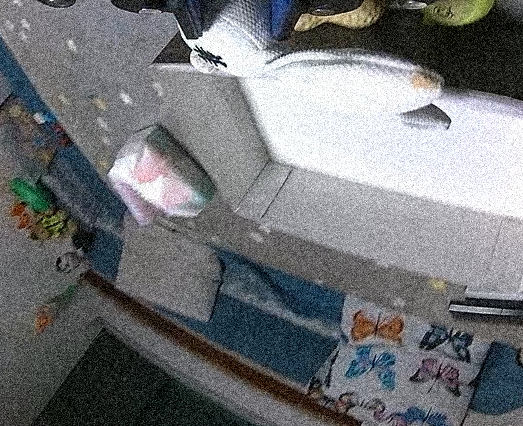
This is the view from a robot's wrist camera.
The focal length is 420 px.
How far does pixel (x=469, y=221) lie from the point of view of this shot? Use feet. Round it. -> The camera is 1 foot from pixel (x=469, y=221).
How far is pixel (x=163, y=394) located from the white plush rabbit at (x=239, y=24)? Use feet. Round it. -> They're about 10 feet apart.
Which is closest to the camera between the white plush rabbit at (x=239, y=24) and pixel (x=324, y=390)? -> The white plush rabbit at (x=239, y=24) sits closer.
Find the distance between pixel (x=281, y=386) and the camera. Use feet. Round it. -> The camera is 7 feet from pixel (x=281, y=386).
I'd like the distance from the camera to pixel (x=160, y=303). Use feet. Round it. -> Maybe 7 feet.
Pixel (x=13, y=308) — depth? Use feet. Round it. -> Depth: 7 feet.
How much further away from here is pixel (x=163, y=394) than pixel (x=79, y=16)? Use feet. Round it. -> Around 8 feet deeper.
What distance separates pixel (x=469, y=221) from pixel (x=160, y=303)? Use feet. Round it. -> Estimated: 6 feet.
